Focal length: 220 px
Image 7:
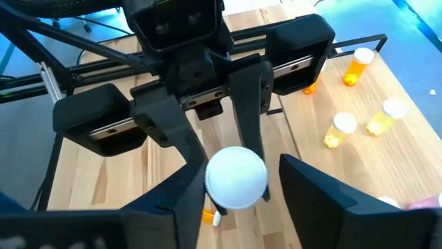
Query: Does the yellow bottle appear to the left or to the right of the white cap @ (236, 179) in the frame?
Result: right
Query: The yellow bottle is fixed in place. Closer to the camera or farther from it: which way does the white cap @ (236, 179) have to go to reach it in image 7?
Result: farther
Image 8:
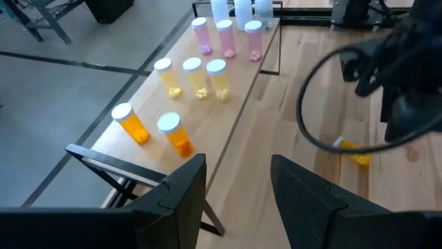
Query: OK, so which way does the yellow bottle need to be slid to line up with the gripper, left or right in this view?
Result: right
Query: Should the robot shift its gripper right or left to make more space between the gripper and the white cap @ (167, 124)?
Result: right
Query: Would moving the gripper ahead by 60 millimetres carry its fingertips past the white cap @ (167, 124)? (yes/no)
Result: no
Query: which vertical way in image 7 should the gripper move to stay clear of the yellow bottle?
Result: down
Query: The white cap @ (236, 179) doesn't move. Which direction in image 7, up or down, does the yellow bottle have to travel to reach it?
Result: down
